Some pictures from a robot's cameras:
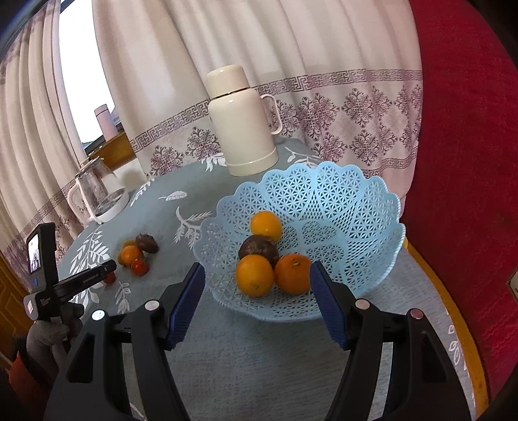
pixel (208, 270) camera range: 0.18 m.
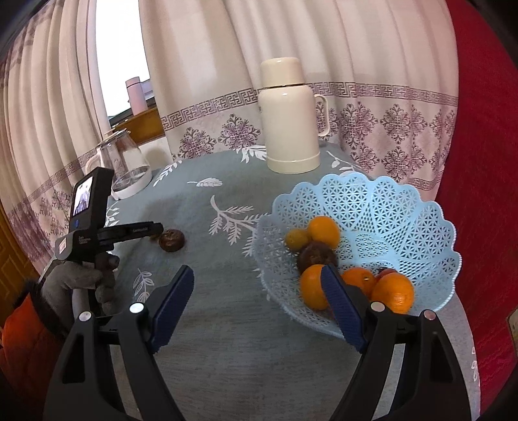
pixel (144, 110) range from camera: 0.61 m.
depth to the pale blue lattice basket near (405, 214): 0.20 m.
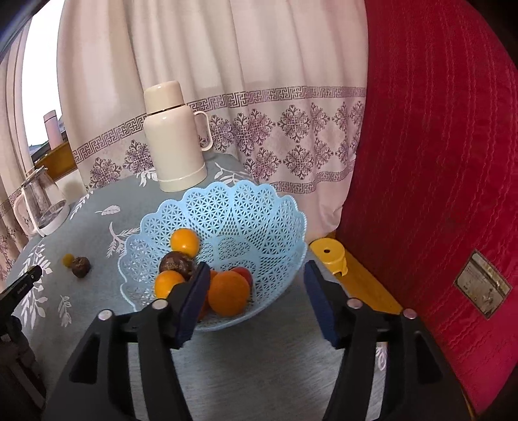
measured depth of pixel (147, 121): 0.35 m.
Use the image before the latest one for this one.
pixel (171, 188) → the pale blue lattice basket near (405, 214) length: 0.48 m.
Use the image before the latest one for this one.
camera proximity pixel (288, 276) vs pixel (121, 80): Pixel (288, 276).
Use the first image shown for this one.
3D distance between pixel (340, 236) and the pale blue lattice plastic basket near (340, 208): 0.04 m.
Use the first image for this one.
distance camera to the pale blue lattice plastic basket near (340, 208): 0.24 m.
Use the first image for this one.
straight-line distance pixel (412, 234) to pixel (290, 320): 1.12 m.
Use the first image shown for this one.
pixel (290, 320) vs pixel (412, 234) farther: Pixel (412, 234).
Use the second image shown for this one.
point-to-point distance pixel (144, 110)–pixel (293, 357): 0.84 m.
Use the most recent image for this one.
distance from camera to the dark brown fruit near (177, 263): 0.20 m.
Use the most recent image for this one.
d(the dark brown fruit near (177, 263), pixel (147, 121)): 0.33 m.
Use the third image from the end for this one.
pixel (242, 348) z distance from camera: 0.14 m.
